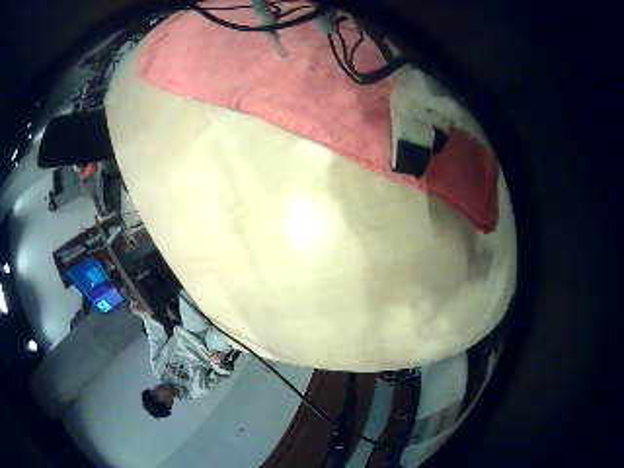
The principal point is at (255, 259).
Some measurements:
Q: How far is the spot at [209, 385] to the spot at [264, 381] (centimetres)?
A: About 72.3 cm.
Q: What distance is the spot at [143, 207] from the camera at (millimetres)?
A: About 207 mm.
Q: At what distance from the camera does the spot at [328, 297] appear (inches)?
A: About 4.3 in.
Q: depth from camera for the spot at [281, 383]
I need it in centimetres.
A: About 118.8 cm.
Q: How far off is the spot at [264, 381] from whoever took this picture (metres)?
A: About 1.295 m.
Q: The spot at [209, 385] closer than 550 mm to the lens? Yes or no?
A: No.
